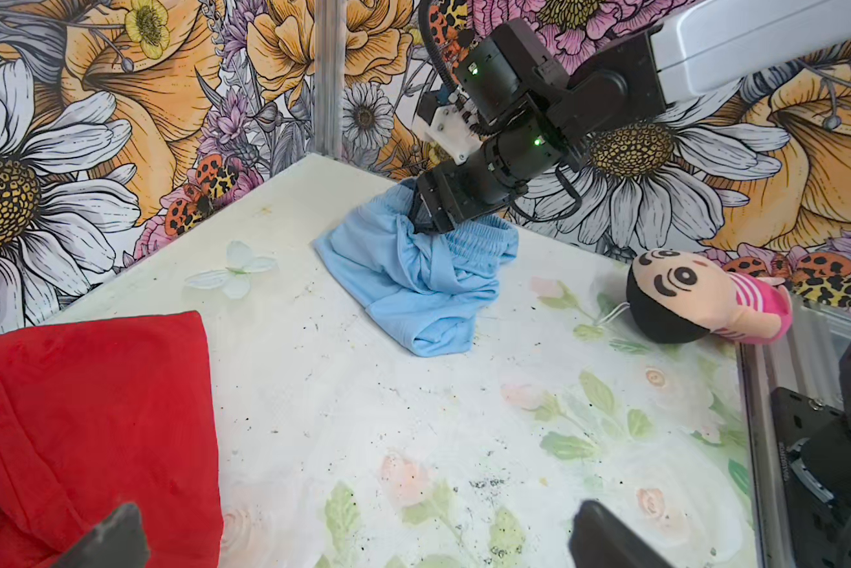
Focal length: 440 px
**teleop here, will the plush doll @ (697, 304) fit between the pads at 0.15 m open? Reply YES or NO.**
YES.

